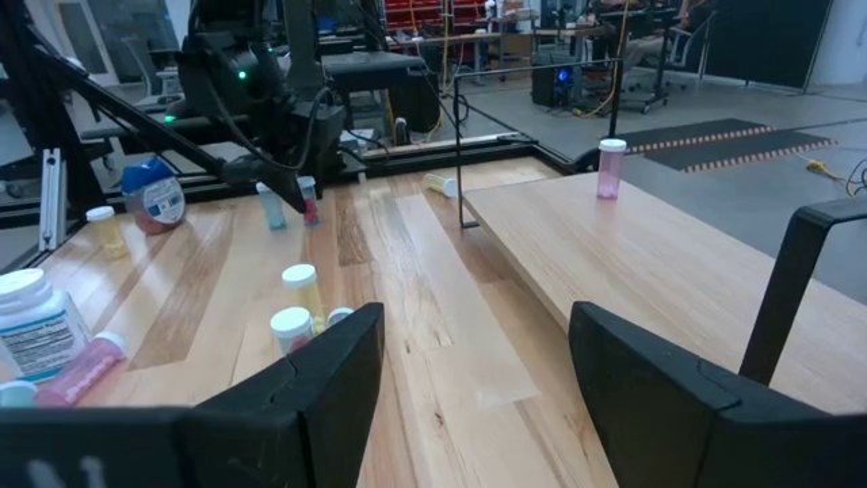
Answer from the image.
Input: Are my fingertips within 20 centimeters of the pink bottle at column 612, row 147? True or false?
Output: false
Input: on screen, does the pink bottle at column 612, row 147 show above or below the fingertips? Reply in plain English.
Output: The pink bottle at column 612, row 147 appears above the fingertips in the picture.
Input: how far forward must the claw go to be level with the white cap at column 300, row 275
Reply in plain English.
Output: Only counting the approach direction, the white cap at column 300, row 275 is forward of the fingertip plane by 22.2 centimeters.
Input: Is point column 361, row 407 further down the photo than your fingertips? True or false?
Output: True.
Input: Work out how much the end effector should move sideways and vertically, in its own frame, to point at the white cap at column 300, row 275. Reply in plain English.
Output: To center the white cap at column 300, row 275 on the tool axis, the gripper moves 12.2 centimeters left and 8.9 centimeters down.
